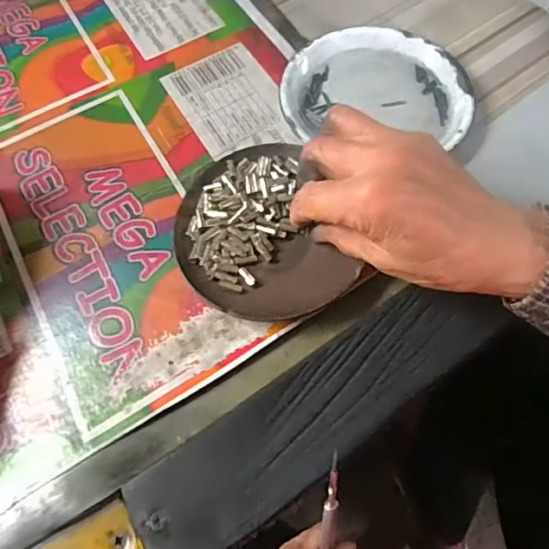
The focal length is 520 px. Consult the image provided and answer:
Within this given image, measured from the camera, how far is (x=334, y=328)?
29.4 centimetres

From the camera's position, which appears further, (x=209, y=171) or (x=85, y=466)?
(x=209, y=171)

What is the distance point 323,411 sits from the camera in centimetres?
27.7

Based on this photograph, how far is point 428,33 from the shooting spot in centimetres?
39.1

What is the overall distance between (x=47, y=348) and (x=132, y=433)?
0.233 ft

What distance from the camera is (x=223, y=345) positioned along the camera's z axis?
300 millimetres

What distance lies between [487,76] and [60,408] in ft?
1.163

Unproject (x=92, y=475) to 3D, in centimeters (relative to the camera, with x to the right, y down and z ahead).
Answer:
(-8.7, 9.5, 28.0)

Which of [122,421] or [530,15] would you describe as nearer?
[122,421]

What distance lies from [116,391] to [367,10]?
346 mm

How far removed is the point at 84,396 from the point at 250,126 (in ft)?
0.648

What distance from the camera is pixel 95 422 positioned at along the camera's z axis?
28.9 cm

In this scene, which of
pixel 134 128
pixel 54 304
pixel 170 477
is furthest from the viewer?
pixel 134 128

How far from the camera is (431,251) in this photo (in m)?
0.240

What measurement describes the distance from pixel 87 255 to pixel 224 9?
0.770 feet

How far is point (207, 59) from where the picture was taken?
387mm

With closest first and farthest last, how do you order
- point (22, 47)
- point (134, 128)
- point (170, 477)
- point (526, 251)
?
1. point (526, 251)
2. point (170, 477)
3. point (134, 128)
4. point (22, 47)

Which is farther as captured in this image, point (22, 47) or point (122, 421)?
point (22, 47)

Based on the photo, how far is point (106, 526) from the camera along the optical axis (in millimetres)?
273

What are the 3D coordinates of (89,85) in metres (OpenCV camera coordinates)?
(-0.138, -0.143, 0.383)

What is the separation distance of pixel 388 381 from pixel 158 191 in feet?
0.615

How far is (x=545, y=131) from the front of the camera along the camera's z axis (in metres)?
0.351

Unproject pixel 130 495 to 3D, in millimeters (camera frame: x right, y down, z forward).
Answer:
(-66, 100, 269)
